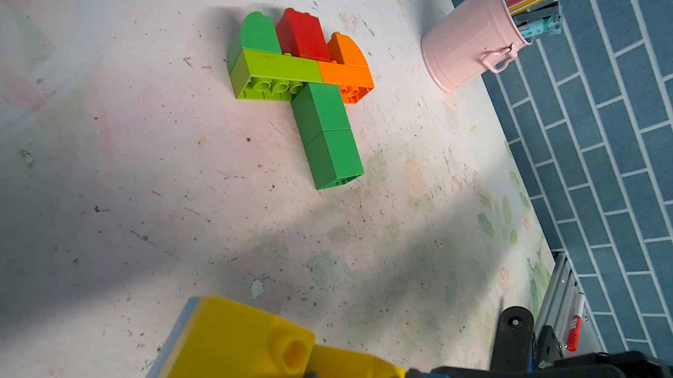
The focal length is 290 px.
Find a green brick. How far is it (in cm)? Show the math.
Pixel: (335, 163)
Edge pixels: (309, 164), (357, 150)
Apparent size = sqrt((357 - 309)^2 + (164 - 150)^2) = 50 px
True size ≈ 4.4 cm
Depth = focal length * true size / apparent size = 290 * 4.4 / 50 = 25.5 cm
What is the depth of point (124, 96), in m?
0.181
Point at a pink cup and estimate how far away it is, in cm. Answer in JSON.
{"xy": [476, 39], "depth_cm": 37.6}
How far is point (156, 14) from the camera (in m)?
0.203
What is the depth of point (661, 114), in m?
0.474
